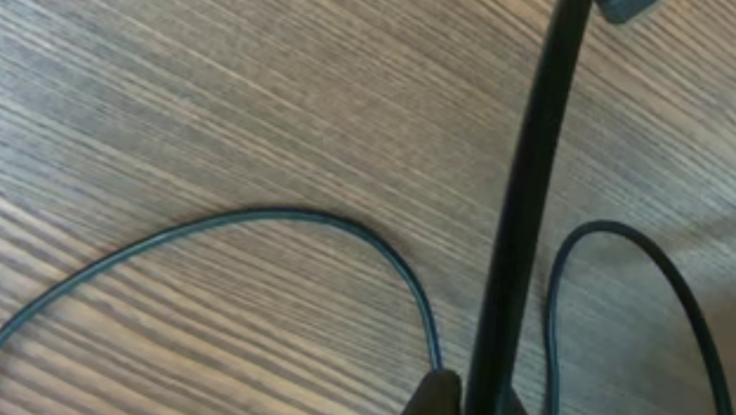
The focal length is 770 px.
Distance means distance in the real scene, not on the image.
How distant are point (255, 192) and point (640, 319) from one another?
141 millimetres

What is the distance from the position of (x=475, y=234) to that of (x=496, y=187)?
0.057 feet

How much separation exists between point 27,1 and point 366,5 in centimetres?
8.9

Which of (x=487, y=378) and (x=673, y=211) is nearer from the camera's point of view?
(x=487, y=378)

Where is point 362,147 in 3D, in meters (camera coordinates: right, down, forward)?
(-0.001, -0.018, 0.233)

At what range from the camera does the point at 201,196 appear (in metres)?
0.235

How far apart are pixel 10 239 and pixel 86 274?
23 mm

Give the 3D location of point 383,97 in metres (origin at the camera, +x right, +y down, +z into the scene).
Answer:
(0.005, -0.033, 0.228)

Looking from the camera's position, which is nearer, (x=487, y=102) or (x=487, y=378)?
(x=487, y=378)

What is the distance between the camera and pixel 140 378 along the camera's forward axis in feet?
0.843

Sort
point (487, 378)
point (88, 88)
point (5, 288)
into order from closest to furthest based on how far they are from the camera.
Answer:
point (487, 378)
point (88, 88)
point (5, 288)

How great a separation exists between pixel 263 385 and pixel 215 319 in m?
0.029

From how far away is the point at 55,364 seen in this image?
0.827 ft

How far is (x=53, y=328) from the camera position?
0.247m

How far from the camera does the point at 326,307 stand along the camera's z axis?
9.96 inches

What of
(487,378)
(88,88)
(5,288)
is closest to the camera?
(487,378)

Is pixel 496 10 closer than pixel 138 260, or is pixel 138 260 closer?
pixel 496 10

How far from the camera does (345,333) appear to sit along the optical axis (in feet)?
0.845

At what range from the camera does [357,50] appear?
8.71 inches

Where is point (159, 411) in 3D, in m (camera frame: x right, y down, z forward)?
(-0.065, 0.065, 0.262)

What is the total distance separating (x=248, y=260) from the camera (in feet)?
0.801

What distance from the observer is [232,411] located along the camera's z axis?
0.265 meters

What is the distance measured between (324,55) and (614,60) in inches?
3.52
